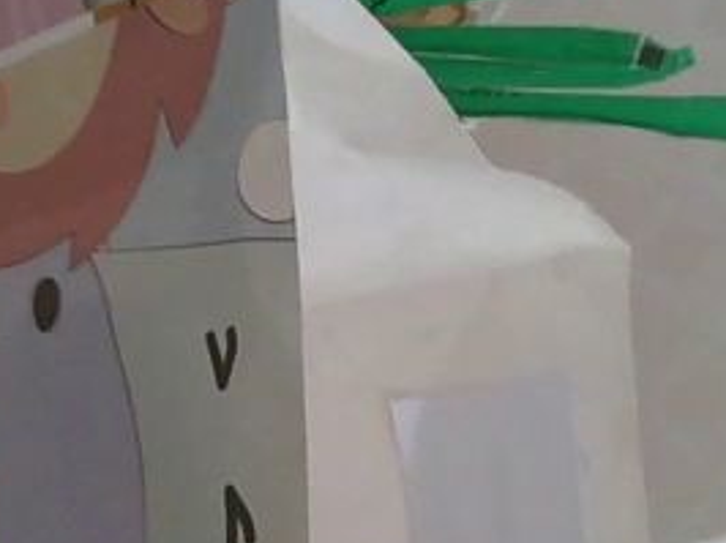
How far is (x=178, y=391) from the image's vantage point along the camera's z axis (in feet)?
0.383

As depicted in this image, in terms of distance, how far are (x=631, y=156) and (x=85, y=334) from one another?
0.404 m

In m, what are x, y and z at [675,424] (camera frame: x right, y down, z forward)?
(0.137, 0.068, 0.472)

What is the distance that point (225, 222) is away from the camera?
115mm

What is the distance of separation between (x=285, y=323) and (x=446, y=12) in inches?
7.29

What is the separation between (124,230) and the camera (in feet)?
0.402

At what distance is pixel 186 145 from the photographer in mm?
119

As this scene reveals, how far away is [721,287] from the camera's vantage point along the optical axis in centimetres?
47.0

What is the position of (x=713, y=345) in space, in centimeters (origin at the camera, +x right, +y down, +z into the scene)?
(15.1, 3.3, 46.9)

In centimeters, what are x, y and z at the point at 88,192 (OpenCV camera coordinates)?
(-3.2, -0.9, 12.6)

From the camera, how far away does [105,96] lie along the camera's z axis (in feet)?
0.410

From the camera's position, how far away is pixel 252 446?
4.38 inches

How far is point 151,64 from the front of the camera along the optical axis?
122 millimetres

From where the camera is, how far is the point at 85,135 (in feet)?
0.414

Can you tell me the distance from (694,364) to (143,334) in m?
0.392

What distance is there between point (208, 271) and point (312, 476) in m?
0.025
